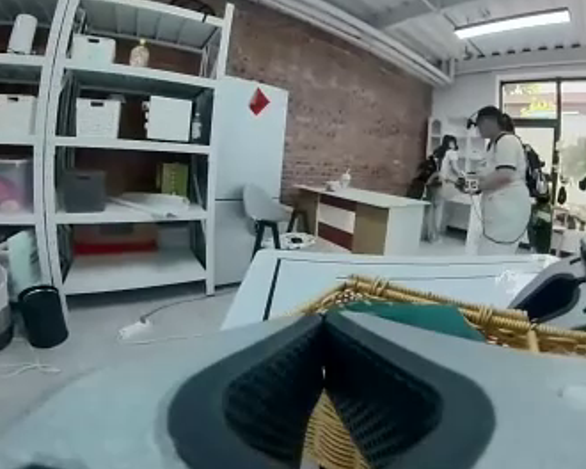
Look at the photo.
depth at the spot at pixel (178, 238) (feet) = 7
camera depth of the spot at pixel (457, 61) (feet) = 11
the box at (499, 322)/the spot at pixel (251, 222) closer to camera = box at (499, 322)
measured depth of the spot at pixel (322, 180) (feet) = 10
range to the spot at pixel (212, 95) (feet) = 5
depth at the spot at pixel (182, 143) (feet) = 5
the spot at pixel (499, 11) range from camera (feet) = 6
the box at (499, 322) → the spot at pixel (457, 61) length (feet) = 16
